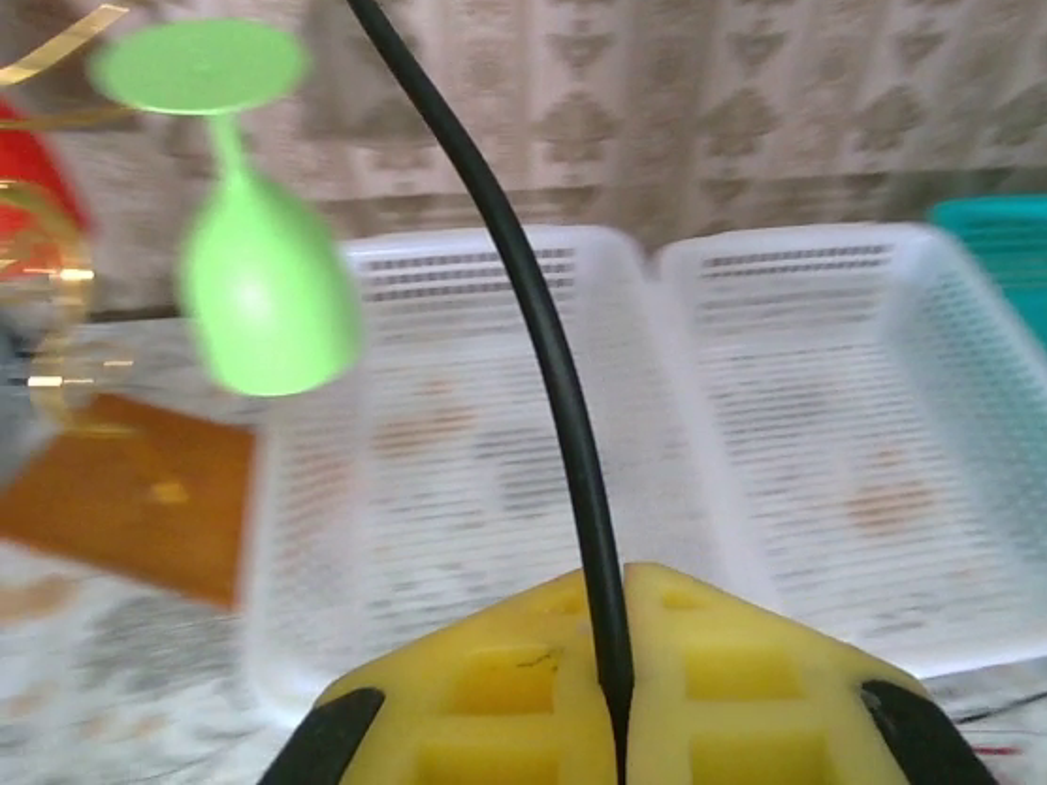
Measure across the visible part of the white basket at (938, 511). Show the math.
Physical size ~ 35.9 cm
Edge pixels: (730, 234), (1042, 654)
Size in the image = sqrt((1042 - 730)**2 + (654 - 234)**2) = 523 px
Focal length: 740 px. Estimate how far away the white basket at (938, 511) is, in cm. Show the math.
Depth = focal length * physical size / size in the image = 740 * 35.9 / 523 = 50.8 cm
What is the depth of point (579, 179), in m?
0.638
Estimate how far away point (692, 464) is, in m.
0.452
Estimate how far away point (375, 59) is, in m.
0.528
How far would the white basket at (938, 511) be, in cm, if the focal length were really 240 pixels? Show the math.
Depth = focal length * physical size / size in the image = 240 * 35.9 / 523 = 16.5 cm
